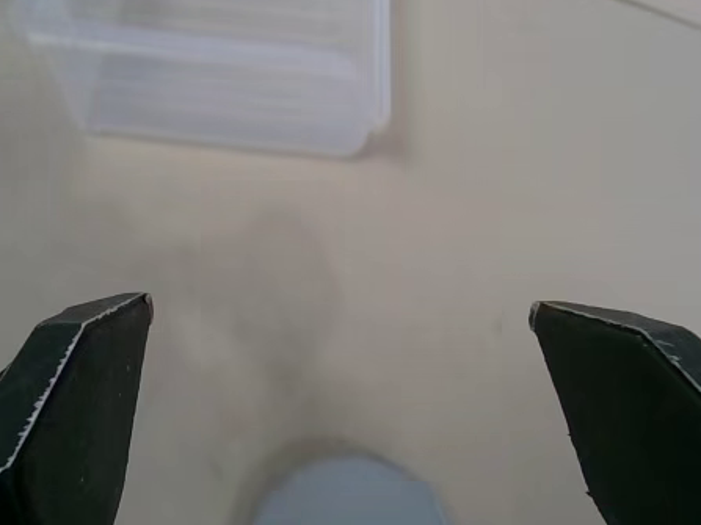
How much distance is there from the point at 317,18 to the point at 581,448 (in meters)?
0.190

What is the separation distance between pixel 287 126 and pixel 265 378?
7.8 centimetres

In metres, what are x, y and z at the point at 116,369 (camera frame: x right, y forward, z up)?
(-0.032, 0.084, -0.015)

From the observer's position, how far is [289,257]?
0.184 meters

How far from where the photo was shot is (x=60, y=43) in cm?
15.7

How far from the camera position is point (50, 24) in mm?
158

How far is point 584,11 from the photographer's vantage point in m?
0.269

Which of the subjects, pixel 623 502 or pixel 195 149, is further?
pixel 195 149

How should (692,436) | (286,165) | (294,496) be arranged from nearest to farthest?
(692,436) < (294,496) < (286,165)

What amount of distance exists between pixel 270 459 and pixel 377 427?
2.9 cm

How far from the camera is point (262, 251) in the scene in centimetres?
18.3

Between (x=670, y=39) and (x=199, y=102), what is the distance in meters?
0.204

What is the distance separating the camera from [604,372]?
0.086 meters

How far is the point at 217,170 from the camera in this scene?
0.640 ft

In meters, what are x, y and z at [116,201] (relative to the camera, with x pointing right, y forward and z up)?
(-0.070, 0.182, 0.018)

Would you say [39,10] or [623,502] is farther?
[39,10]

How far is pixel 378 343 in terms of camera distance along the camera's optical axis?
6.90 inches

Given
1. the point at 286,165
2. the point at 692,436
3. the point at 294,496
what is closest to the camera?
the point at 692,436

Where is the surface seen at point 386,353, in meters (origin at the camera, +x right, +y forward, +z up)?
(0.010, 0.174, -0.025)

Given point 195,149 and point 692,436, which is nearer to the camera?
point 692,436

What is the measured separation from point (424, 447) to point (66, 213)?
0.394ft

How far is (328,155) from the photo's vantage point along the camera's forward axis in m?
0.206

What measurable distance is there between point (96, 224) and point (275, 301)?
0.057m
